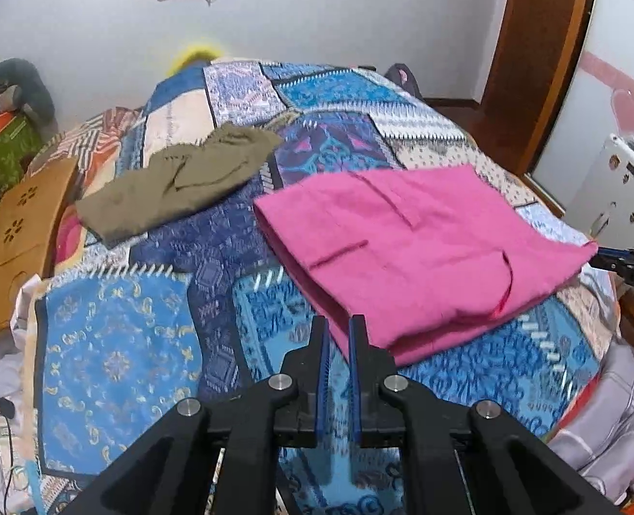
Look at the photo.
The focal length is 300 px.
Q1. Is the spot at [461, 84] more distant from the camera than 130 inches?
1: Yes
2: No
A1. 2

Q2. Is the spot at [565, 295] more distant from the camera than 3.8 inches?
1: No
2: Yes
A2. 2

Q3. Is the spot at [505, 394] more distant from the camera than 10 inches?
1: Yes
2: No
A3. 2

Q4. Is the spot at [514, 334] more distant from the camera than 10 inches?
1: Yes
2: No
A4. 2

Q5. Is the spot at [510, 185] more distant from the camera than 30 inches?
1: No
2: Yes
A5. 1

Q6. Is the spot at [477, 327] more distant from the camera than 9.2 inches?
1: No
2: Yes
A6. 1

